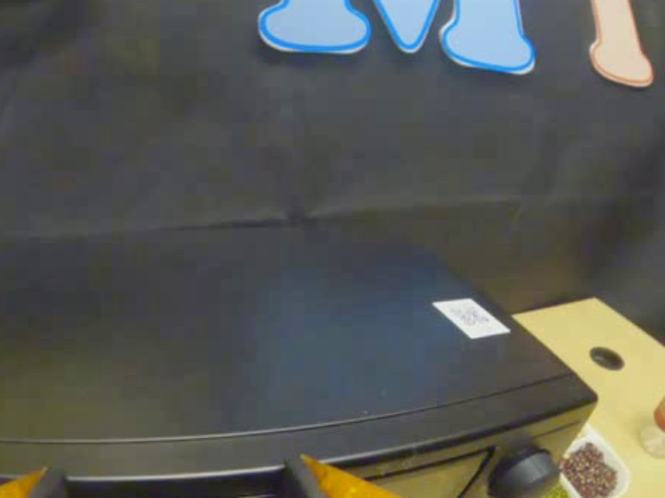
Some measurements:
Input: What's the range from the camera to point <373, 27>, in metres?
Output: Point <373, 27> sits about 0.429 metres away.
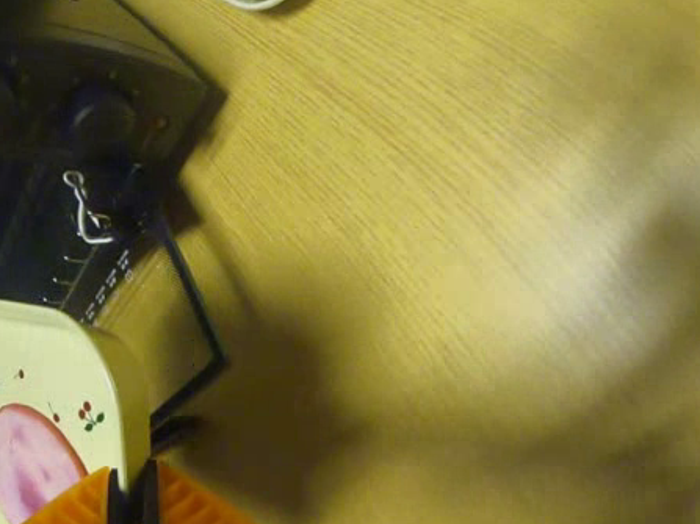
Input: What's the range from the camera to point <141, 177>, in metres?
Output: Point <141, 177> sits about 0.267 metres away.
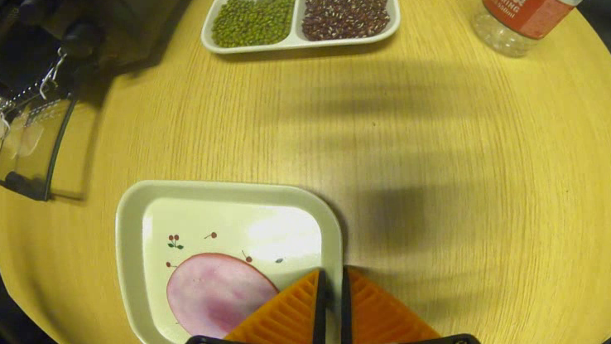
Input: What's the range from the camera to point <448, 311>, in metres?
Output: Point <448, 311> sits about 0.122 metres away.
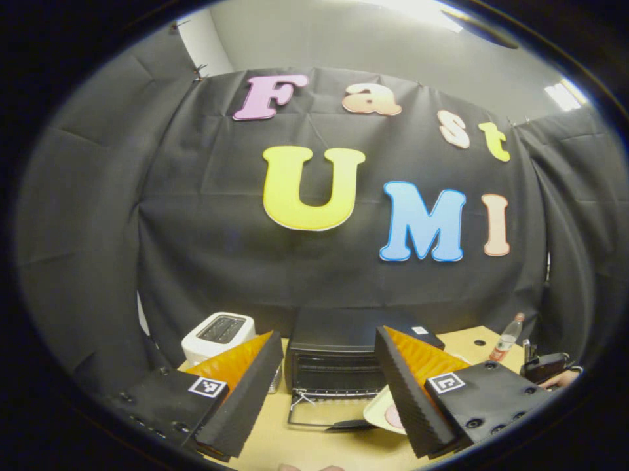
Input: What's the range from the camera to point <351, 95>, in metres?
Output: Point <351, 95> sits about 0.679 metres away.
